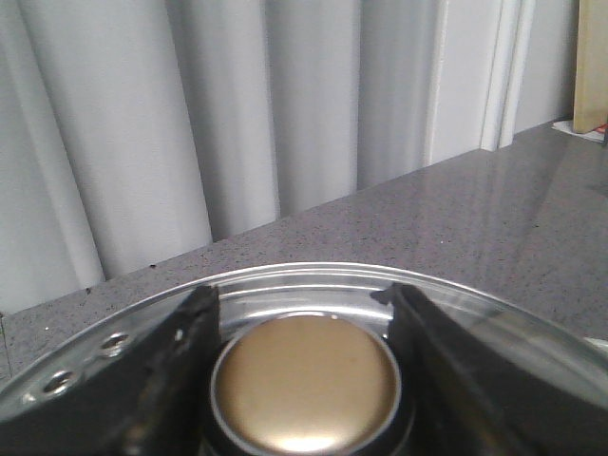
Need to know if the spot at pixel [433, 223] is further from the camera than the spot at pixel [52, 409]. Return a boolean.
True
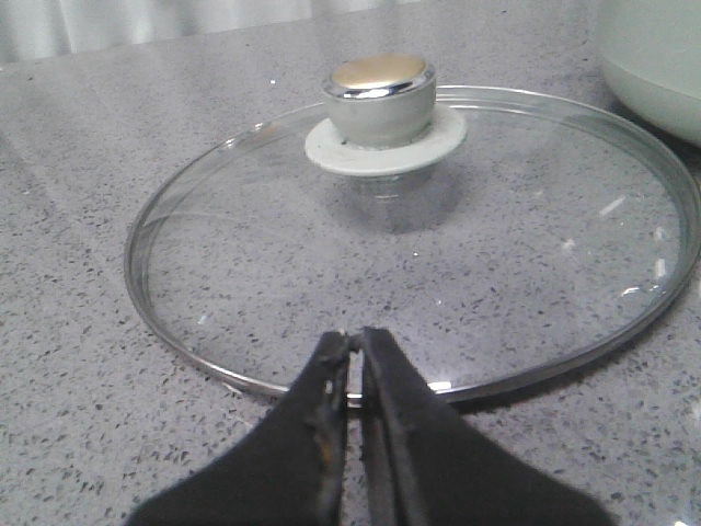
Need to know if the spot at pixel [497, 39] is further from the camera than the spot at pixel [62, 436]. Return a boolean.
True
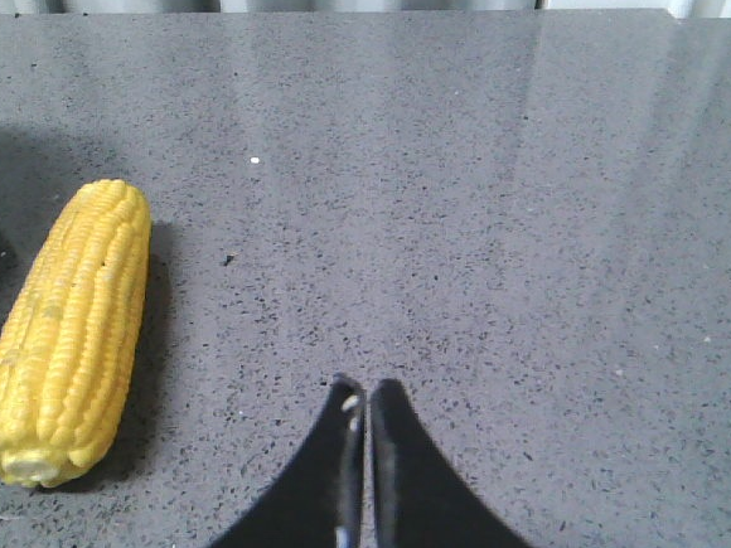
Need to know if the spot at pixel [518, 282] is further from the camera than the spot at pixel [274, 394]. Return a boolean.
True
